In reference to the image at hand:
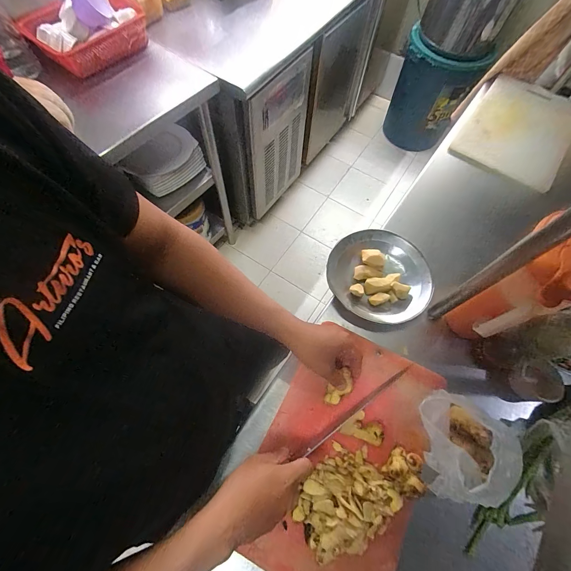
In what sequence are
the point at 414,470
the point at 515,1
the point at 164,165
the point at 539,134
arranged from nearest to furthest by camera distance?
1. the point at 414,470
2. the point at 539,134
3. the point at 164,165
4. the point at 515,1

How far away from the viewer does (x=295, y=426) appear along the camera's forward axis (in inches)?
18.40

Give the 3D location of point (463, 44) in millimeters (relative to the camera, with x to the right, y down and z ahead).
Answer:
(906, -1225, 1490)

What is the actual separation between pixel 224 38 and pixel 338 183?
0.862 m

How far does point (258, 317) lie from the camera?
40.8 centimetres

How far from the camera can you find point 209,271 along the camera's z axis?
386 millimetres

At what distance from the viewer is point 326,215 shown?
5.220 feet

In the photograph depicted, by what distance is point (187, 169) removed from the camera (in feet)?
3.577

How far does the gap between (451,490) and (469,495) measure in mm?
27

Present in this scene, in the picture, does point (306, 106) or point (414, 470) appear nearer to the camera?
point (414, 470)

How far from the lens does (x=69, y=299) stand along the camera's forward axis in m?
0.204

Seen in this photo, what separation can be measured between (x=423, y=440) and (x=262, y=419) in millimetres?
264

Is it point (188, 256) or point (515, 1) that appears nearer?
point (188, 256)

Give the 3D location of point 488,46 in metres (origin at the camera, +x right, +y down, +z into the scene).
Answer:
(0.994, -1.174, 1.439)

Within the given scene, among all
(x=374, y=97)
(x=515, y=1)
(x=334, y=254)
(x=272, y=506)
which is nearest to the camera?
(x=272, y=506)

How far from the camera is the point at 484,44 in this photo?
1.441 meters

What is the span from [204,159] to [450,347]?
979mm

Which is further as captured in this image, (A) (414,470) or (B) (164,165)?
(B) (164,165)

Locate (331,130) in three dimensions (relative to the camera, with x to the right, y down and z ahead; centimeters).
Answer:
(25.1, -85.3, 161.1)

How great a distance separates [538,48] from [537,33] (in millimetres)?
53

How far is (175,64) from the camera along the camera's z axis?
2.758 ft

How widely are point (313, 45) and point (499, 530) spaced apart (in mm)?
1371

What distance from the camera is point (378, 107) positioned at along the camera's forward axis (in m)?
1.910
